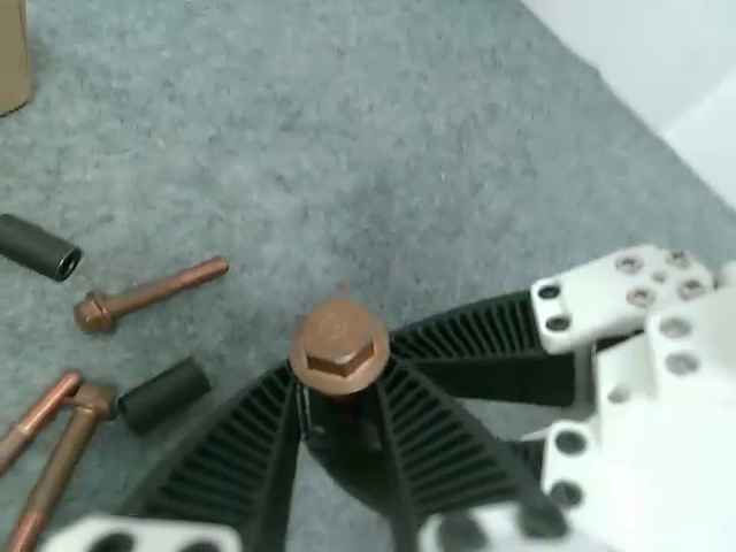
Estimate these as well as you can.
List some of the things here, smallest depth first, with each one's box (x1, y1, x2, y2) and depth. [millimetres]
- black cylindrical sleeve: [117, 358, 210, 435], 214 mm
- black cylindrical sleeve: [0, 214, 83, 282], 230 mm
- brown cardboard box: [0, 0, 32, 115], 253 mm

